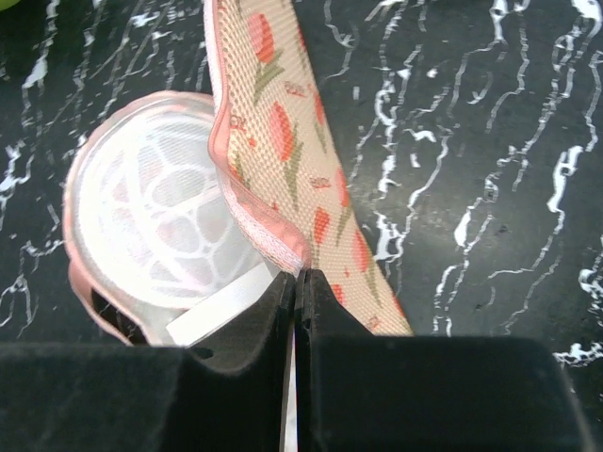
[INFO] the point at (x=490, y=306) z-depth: 304 millimeters
[INFO] depth reading for the point at (x=403, y=74): 310 millimeters
[INFO] the point at (x=183, y=228) distance from lens: 324 millimeters
[INFO] the point at (x=142, y=328) ↔ the point at (x=403, y=74) distance: 280 millimeters
[INFO] dist the point at (x=442, y=140) to the point at (x=490, y=306): 132 millimeters
